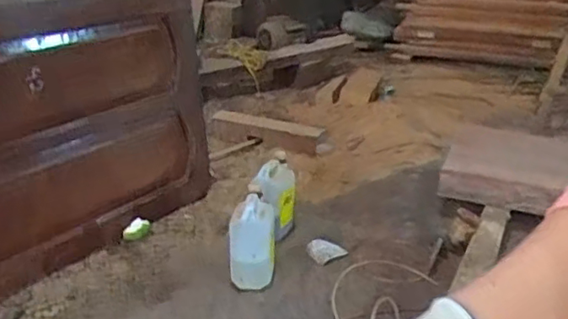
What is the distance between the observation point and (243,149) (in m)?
2.94

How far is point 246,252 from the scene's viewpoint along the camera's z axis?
1859 mm

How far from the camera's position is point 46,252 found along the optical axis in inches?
76.98

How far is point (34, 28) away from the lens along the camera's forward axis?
182.9 centimetres

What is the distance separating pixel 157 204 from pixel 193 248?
251mm

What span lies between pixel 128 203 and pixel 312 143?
1.04 m

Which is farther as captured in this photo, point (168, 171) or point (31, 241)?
point (168, 171)

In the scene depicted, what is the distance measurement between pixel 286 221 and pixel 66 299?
2.715 feet

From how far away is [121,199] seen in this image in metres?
2.15

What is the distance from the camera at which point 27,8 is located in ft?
5.75

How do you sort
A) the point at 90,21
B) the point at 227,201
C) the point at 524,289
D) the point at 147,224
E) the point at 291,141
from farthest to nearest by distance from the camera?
the point at 291,141 > the point at 227,201 > the point at 147,224 > the point at 90,21 > the point at 524,289

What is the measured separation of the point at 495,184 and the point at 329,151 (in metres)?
0.88

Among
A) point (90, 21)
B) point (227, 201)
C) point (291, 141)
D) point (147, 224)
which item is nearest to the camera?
point (90, 21)

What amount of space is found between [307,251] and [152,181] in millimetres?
631

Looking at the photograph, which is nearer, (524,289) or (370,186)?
(524,289)

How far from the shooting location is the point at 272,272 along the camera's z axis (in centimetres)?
195.0

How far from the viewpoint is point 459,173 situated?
7.561ft

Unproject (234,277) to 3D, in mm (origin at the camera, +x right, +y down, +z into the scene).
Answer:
(-154, 366, 1889)

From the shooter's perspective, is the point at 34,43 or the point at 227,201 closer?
the point at 34,43

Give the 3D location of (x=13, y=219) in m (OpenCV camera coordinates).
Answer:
(-0.809, 0.180, 1.814)

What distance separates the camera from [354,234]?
7.601 feet

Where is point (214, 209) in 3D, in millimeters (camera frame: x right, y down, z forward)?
(-277, 200, 2411)

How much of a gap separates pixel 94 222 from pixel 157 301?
37.7 cm
